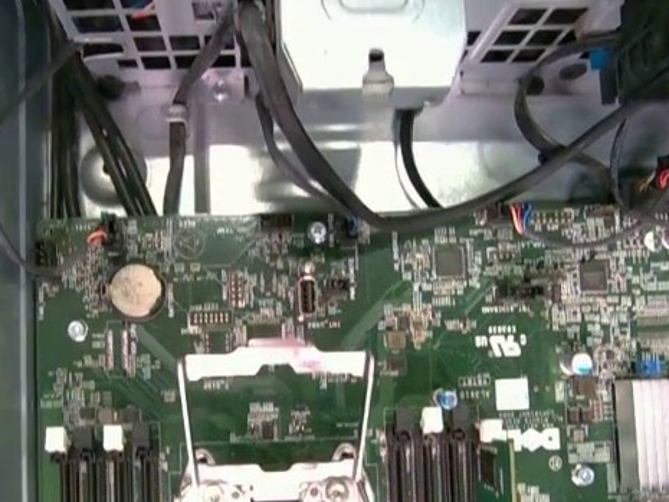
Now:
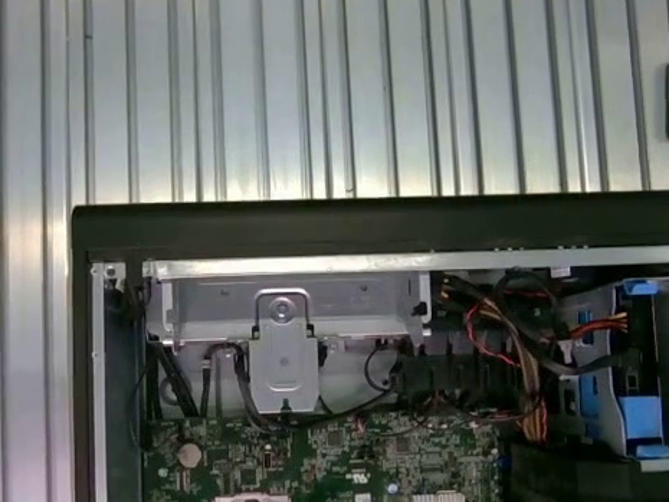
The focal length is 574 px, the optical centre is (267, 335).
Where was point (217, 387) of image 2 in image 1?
[200, 169]
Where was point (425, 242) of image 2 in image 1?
out of view
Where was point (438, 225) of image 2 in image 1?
out of view
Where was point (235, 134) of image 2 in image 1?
out of view
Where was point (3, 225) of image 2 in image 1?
out of view
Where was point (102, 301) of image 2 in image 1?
out of view
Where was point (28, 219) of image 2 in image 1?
out of view
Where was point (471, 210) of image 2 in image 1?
out of view
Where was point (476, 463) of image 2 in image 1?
out of view
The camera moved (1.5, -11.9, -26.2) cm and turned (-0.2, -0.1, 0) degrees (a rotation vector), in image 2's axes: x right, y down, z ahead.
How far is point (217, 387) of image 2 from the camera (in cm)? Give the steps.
In image 1: (200, 169)
Lens distortion: small
Without the rotation = (200, 169) rotated by (0.2, 0.1, 0) degrees = (201, 167)
Parallax in y = 167 − 387 = -220 px
Pixels from centre = 167 − 335 = -168 px
Depth = (focal length × move down − pixels from centre × move ahead) ÷ parallax = (574 × (-11.9) − (-168) × (-26.2)) ÷ (-220) = (-6830.6 − 4401.6) ÷ (-220) = -11232.2 ÷ (-220) = 51.1 cm
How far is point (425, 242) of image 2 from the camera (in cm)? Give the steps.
In image 1: out of view, so can't triangulate
Depth ≈ 34.7 cm
